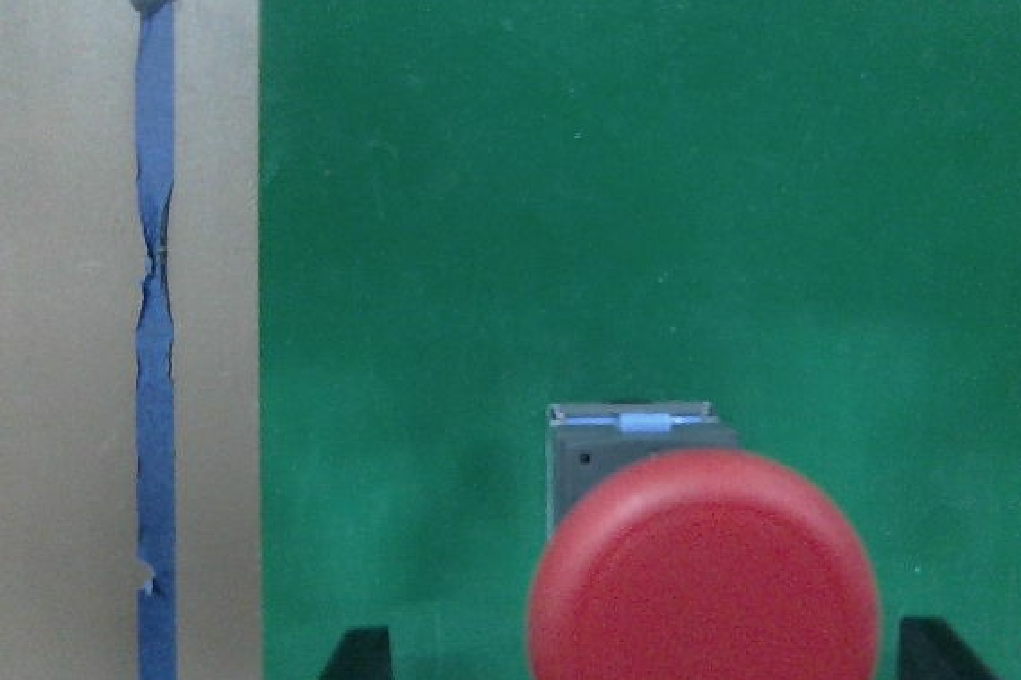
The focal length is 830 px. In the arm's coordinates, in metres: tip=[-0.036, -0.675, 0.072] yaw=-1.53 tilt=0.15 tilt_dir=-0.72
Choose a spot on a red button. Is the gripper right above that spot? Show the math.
Red button: pixel (704, 628)
Going straight down, the gripper lands at: (640, 643)
Gap right in the image ≈ 0.001 m
Gap up in the image ≈ 0.019 m
Image right, in the arm's axes = (cos(yaw), sin(yaw)) = (cos(-1.53), sin(-1.53)) = (0.041, -0.999)
Image up, in the arm's axes = (-sin(yaw), cos(yaw)) = (0.999, 0.041)
Move = gap right × image right + gap up × image up = 0.001 × (0.041, -0.999) + 0.019 × (0.999, 0.041) = (0.019, 0.000) m
New position = tip + move = (-0.036, -0.675) + (0.019, 0.000) = (-0.017, -0.675) m
Length of the move = √(0.019² + 0.000²) = 0.019 m
Lined up (within 0.02 m)? 0.019 < 0.02, so yes
